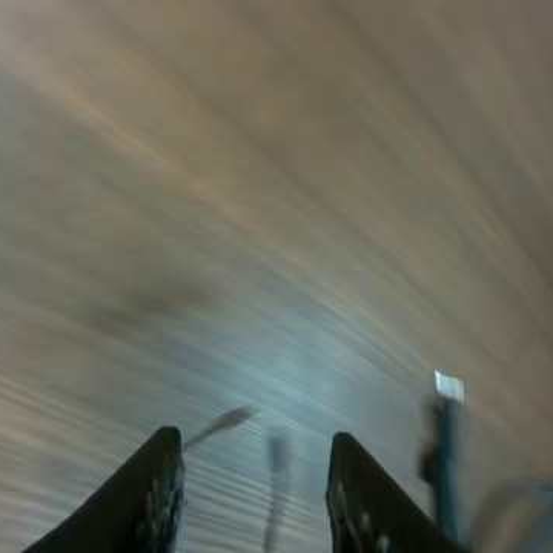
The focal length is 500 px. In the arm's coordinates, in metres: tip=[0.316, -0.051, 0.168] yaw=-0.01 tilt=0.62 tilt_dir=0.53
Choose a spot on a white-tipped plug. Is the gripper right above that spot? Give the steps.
White-tipped plug: at (446, 389)
Where the gripper would land: (68, 295)
Offset right in the picture ≈ 0.302 m
Offset up in the picture ≈ -0.110 m
Picture right, in the arm's axes = (cos(yaw), sin(yaw)) = (cos(-0.01), sin(-0.01)) = (1.000, -0.010)
Picture up, in the arm's axes = (-sin(yaw), cos(yaw)) = (0.010, 1.000)
Move = offset right × picture right + offset up × picture up = 0.302 × (1.000, -0.010) + (-0.110) × (0.010, 1.000) = (0.301, -0.113) m
Target = tip + move = (0.316, -0.051) + (0.301, -0.113) = (0.617, -0.164) m
Distance to move = √(0.301² + (-0.113)²) = 0.322 m
Lined up (within 0.02 m)? 0.322 ≥ 0.02, so no
